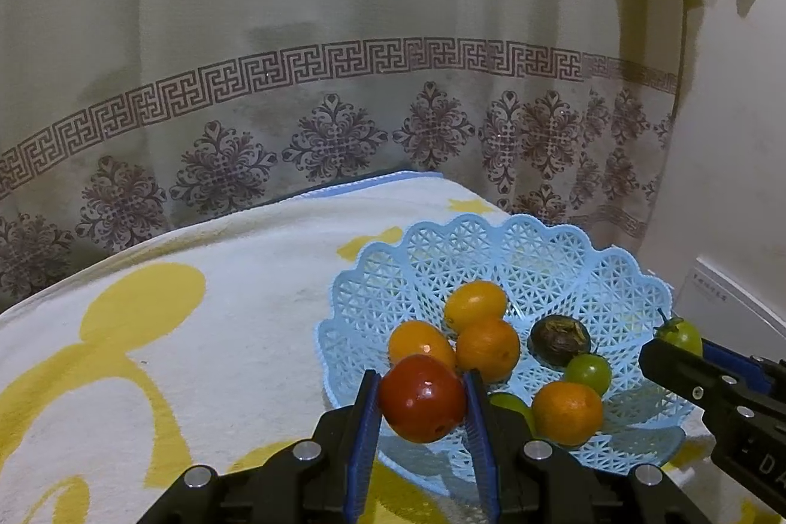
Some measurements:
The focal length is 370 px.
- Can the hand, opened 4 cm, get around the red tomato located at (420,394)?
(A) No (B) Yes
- B
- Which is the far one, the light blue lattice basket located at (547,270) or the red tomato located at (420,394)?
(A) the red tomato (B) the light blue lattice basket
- B
